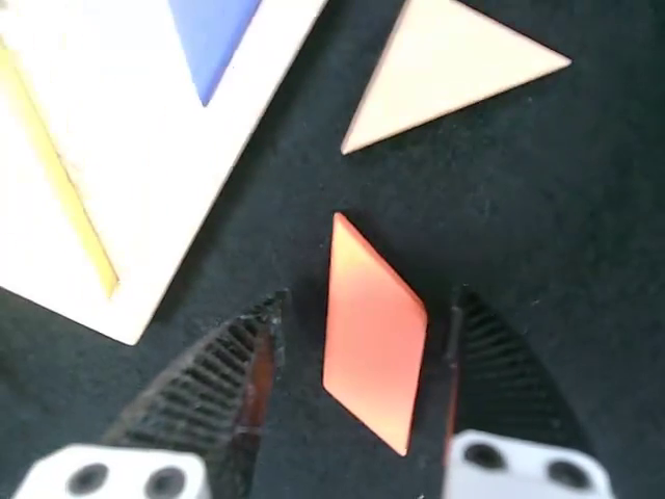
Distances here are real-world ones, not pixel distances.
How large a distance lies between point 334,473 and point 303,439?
1.7 centimetres

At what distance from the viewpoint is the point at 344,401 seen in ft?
0.42

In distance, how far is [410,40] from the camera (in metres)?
0.10

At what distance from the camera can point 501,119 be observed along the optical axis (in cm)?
10.7

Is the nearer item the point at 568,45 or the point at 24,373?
the point at 568,45

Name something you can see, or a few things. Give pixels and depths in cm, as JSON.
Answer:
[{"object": "tray", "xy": [136, 208], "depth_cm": 11.4}, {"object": "orange parallelogram", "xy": [373, 333], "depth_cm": 11.7}]

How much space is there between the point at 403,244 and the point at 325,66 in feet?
0.15

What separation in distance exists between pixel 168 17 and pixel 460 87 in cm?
6.3

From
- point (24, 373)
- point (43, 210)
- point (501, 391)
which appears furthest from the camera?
point (24, 373)

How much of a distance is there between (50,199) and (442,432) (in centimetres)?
12.4

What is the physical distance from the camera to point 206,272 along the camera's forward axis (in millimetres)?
122

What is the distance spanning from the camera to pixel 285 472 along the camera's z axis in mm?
148

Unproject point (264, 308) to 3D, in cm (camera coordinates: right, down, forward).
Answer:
(-1.6, 1.7, 12.0)

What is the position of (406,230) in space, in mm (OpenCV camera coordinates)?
(20, -3, 117)

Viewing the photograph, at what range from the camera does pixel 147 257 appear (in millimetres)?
118

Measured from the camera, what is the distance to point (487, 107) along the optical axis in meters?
0.11

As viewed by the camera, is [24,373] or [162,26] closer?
[162,26]

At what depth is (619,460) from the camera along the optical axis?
14.7 centimetres
